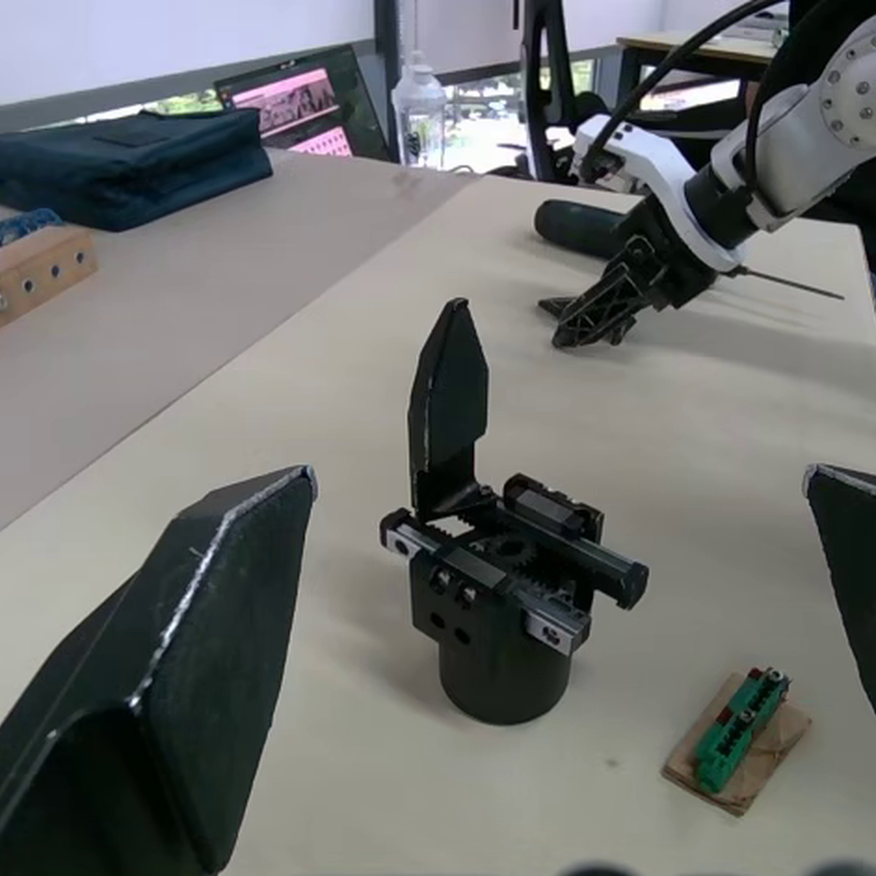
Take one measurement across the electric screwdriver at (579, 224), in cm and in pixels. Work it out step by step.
Physical span ~ 3.9 cm
Edges: (573, 252), (584, 205)
Apparent span = sqrt((584 - 573)**2 + (252 - 205)**2) = 48 px
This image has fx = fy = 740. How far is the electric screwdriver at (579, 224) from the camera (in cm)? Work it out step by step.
Depth = focal length * physical span / apparent span = 740 * 3.9 / 48 = 60.1 cm
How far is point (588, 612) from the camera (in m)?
0.230
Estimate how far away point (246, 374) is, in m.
0.442
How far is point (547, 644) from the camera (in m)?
0.229
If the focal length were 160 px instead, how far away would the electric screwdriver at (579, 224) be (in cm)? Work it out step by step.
Depth = focal length * physical span / apparent span = 160 * 3.9 / 48 = 13.0 cm
